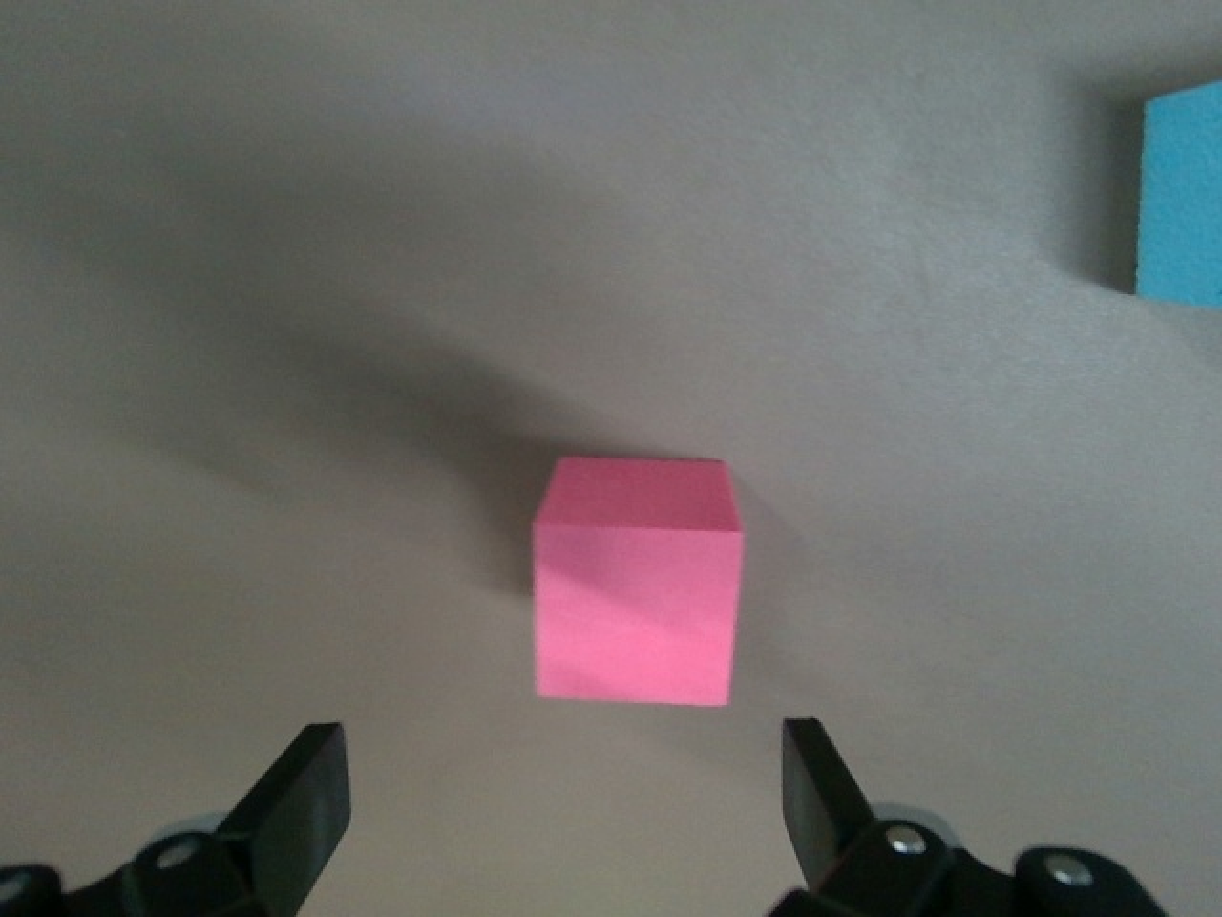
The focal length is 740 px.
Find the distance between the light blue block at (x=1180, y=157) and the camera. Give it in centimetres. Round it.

21 centimetres

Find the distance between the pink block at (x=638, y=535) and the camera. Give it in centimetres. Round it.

20 centimetres

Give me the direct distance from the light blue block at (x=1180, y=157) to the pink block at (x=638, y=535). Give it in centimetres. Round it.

19 centimetres

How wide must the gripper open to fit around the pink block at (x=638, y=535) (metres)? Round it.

0.06 metres

